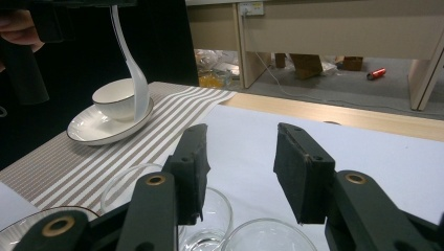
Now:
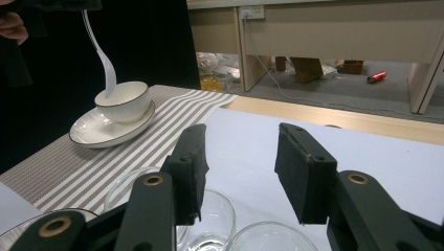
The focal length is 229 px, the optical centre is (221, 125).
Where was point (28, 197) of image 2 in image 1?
[26, 194]
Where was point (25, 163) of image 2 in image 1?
[23, 161]
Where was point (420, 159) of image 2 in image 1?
[419, 155]
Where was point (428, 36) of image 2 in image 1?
[429, 32]
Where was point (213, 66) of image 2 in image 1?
[212, 63]
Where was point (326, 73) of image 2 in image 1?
[325, 70]
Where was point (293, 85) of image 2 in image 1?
[293, 82]
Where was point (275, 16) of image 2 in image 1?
[275, 12]
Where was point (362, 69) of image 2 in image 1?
[362, 66]
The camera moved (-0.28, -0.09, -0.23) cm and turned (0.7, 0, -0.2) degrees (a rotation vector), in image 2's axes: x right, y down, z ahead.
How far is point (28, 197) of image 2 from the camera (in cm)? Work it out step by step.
Match in image 1: (26, 194)
Lens distortion: small
With the camera's turn undone = (26, 194) rotated by (-0.7, 0, 0.2) degrees = (25, 196)
Disparity in x = 25 - 28 = -3 px, too small to triangulate
Depth ≈ 37.6 cm
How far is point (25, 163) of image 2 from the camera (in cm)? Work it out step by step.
Match in image 1: (23, 161)
Lens distortion: small
With the camera's turn undone = (23, 161) rotated by (-0.7, 0, 0.2) degrees = (22, 163)
Disparity in x = 22 - 25 = -3 px, too small to triangulate
Depth ≈ 45.7 cm
